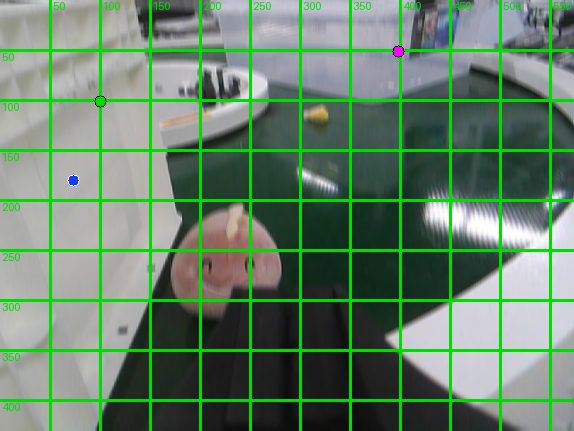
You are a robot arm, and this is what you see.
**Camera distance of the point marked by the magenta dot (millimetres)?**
Roughly 838 mm from the viewpoint.

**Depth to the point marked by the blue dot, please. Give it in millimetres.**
Around 288 mm.

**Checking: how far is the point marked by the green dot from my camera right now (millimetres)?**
Looks like 330 mm.

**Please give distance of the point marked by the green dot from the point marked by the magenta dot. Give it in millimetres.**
approx 644 mm

